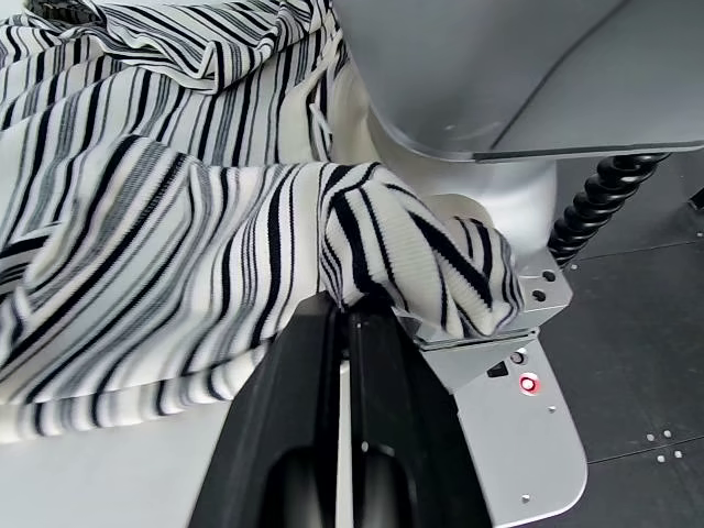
### Can you estimate how far pixel 128,79 is from pixel 334,194?
A. 22 cm
B. 15 cm
B. 15 cm

### I want to know how far pixel 404,223 is from the camera.
A. 8 cm
B. 16 cm
A. 8 cm

### If I'm looking through this camera, how far away is pixel 128,79?
A. 35 cm
B. 17 cm
B. 17 cm

